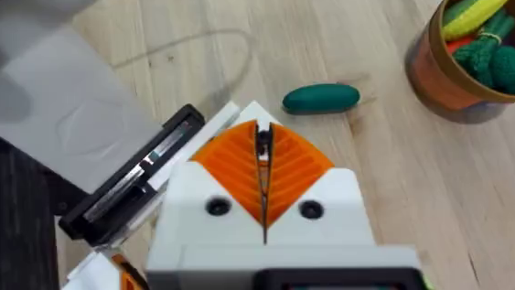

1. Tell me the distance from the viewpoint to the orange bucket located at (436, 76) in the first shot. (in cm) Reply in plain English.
Its depth is about 37.0 centimeters.
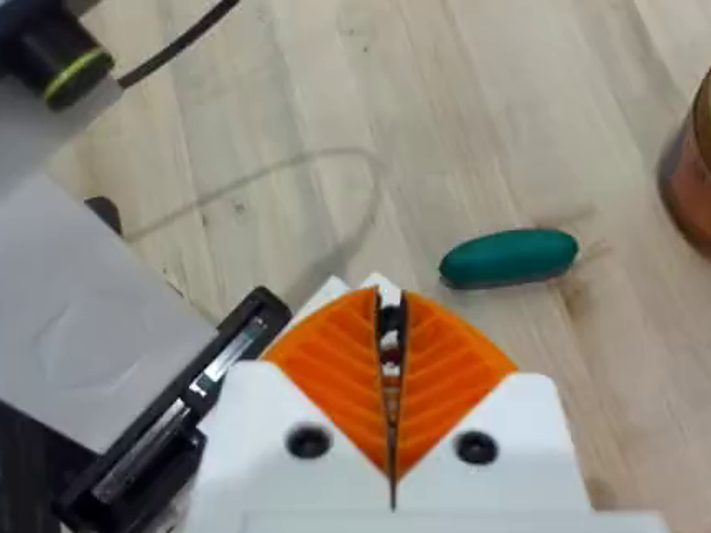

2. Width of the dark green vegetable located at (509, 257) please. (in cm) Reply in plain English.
Approximately 3.8 centimeters.
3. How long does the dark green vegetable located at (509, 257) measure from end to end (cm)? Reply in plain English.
I make the dark green vegetable located at (509, 257) about 9.2 centimeters.
